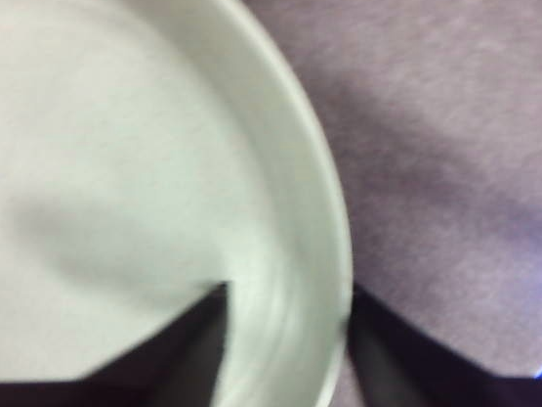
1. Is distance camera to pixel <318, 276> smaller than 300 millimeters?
yes
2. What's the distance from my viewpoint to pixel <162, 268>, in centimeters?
I'd say 13.6 centimeters.
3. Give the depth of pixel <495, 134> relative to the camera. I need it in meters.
It's roughly 0.126 meters from the lens.
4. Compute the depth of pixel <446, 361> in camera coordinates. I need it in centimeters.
8.4 centimeters from the camera.
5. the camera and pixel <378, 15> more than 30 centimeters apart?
no
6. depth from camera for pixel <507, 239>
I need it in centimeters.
Its depth is about 13.0 centimeters.
